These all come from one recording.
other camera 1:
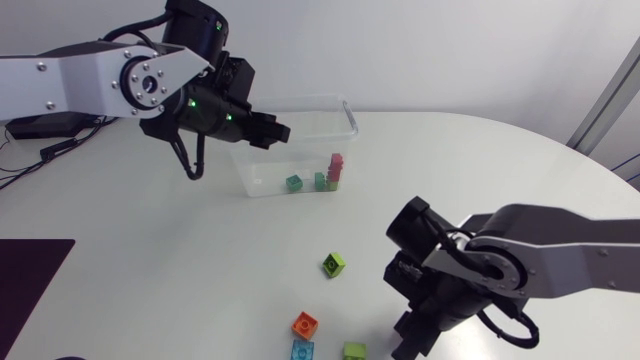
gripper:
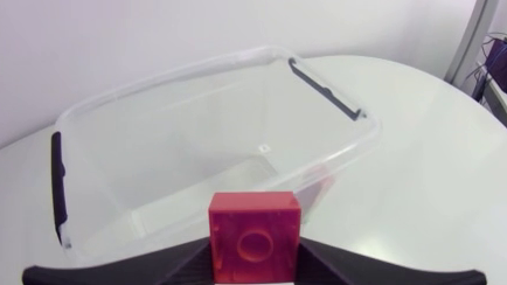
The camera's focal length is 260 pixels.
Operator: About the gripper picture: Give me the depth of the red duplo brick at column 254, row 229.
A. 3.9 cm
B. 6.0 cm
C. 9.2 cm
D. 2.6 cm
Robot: C
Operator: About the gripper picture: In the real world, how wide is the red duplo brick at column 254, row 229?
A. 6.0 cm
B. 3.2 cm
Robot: B
